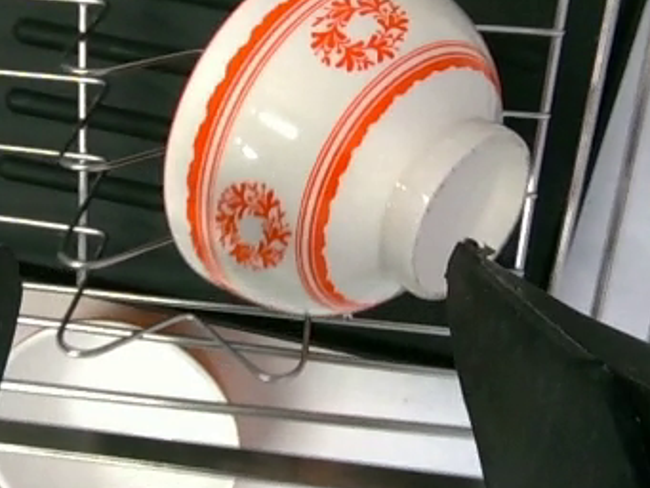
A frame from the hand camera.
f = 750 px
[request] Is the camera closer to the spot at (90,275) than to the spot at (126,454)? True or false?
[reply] false
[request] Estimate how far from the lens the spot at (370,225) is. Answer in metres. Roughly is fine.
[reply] 0.19
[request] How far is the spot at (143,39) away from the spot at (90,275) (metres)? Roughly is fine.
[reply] 0.11
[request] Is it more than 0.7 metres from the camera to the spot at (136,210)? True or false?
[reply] false
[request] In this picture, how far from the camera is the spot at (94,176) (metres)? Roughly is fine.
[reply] 0.32
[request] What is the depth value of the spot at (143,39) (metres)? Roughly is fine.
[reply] 0.30
